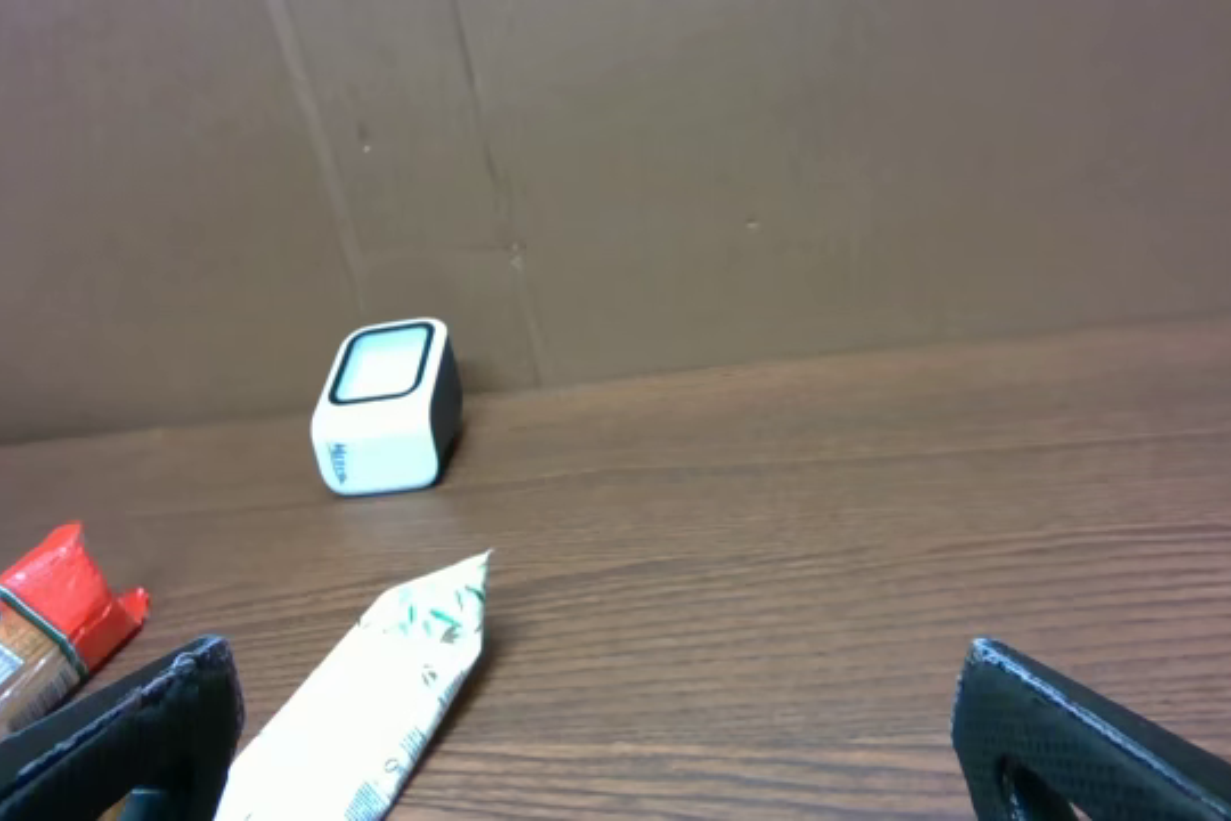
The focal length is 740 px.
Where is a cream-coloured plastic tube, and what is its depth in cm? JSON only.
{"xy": [322, 767], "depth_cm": 27.9}
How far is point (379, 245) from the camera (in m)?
0.625
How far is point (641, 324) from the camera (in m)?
0.620
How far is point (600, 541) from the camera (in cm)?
43.2
